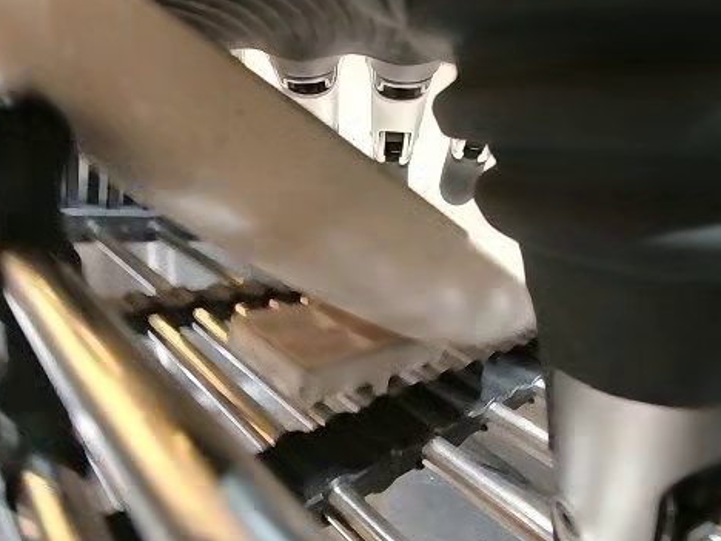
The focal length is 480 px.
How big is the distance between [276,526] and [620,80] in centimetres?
6.9

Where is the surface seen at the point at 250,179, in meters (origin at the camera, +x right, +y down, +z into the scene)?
(-0.029, -0.024, 0.128)

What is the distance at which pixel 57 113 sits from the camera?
11.3cm

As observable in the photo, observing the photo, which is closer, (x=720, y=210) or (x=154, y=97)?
(x=720, y=210)

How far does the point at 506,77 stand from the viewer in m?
0.068

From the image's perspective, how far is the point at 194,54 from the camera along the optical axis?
0.334ft

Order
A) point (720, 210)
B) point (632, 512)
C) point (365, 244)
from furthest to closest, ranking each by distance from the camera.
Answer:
point (365, 244) → point (632, 512) → point (720, 210)

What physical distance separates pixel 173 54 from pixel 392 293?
82mm

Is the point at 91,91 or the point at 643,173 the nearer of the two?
the point at 643,173

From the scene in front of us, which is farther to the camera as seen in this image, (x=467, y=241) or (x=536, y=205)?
(x=467, y=241)

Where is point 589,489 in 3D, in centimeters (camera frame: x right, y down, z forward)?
(4.3, 4.1, 9.2)

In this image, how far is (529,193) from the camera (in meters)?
0.064

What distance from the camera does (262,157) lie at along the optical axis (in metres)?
0.115

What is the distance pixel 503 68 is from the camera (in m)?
0.067

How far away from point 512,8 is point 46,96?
0.100 meters

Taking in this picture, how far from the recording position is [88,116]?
0.357 feet

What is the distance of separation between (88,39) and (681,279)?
113mm

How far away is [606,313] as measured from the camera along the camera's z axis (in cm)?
7.7

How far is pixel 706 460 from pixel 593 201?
0.061 metres

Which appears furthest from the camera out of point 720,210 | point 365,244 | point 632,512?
point 365,244

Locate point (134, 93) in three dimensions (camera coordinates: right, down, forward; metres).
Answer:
(-0.049, -0.039, 0.105)

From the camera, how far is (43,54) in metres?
0.101

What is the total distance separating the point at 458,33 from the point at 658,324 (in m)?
0.051
